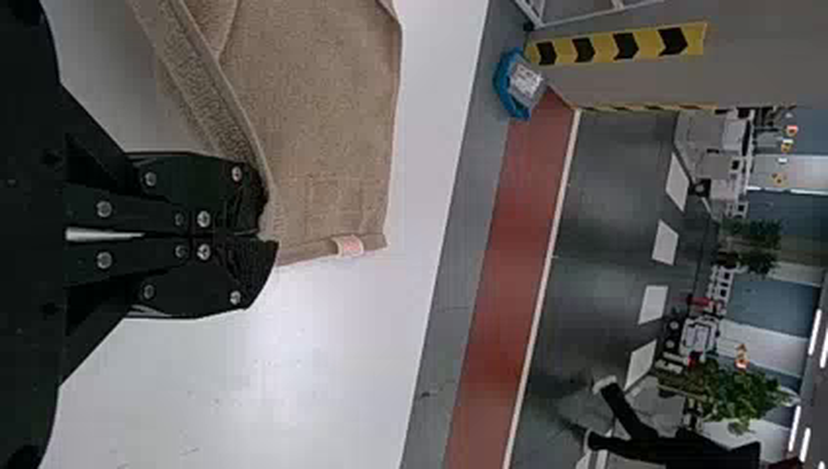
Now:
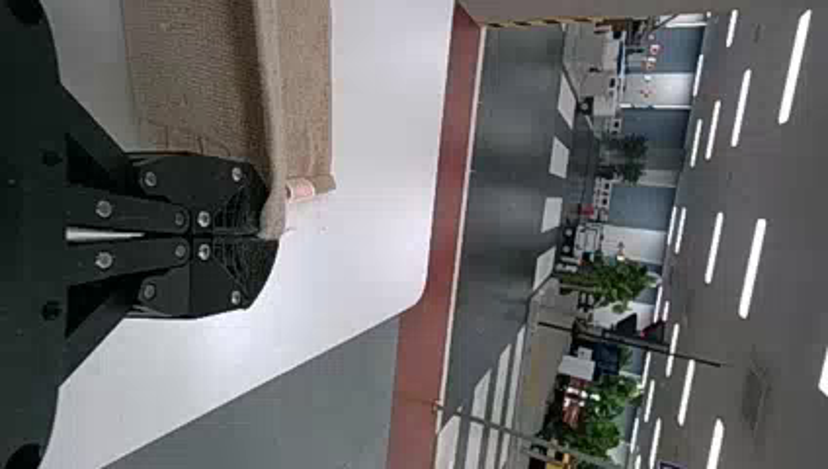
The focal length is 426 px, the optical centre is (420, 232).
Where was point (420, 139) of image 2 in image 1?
[396, 295]
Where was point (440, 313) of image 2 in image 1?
[503, 406]
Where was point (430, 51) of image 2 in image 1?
[418, 190]
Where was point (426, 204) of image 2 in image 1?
[404, 368]
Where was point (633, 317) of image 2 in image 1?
[755, 446]
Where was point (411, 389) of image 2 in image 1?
out of view
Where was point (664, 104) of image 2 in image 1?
[805, 189]
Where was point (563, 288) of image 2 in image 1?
[664, 390]
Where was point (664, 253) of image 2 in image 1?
[804, 364]
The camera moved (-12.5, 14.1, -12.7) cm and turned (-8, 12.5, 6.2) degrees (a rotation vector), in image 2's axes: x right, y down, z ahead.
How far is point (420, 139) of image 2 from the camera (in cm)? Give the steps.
In image 1: (396, 295)
Lens distortion: small
Without the rotation = (396, 295) rotated by (8, -12.5, -6.2) degrees = (305, 244)
Shift in x = 305 − 420 = -115 px
Pixels from centre = 305 − 420 = -115 px
Depth = (focal length × move right − pixels from centre × move ahead) ÷ shift = (426 × (-12.5) − (-115) × (-12.7)) ÷ (-115) = (-5325 − 1460.5) ÷ (-115) = -6785.5 ÷ (-115) = 59.0 cm
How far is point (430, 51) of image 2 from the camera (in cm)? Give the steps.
In image 1: (418, 190)
Lens distortion: small
Without the rotation = (418, 190) rotated by (8, -12.5, -6.2) degrees = (314, 132)
Shift in x = 314 − 430 = -116 px
Pixels from centre = 314 − 420 = -106 px
Depth = (focal length × move right − pixels from centre × move ahead) ÷ shift = (426 × (-12.5) − (-106) × (-12.7)) ÷ (-116) = (-5325 − 1346.2) ÷ (-116) = -6671.2 ÷ (-116) = 57.5 cm
